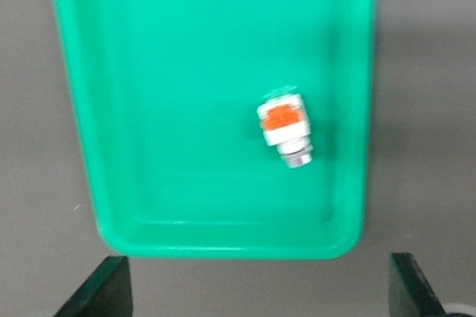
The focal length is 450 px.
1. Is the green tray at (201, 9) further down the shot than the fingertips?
no
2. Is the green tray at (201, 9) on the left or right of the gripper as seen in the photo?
left
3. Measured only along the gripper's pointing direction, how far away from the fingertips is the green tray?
about 25.2 centimetres
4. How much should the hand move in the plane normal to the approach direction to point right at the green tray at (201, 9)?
left: 6.9 centimetres, up: 13.3 centimetres
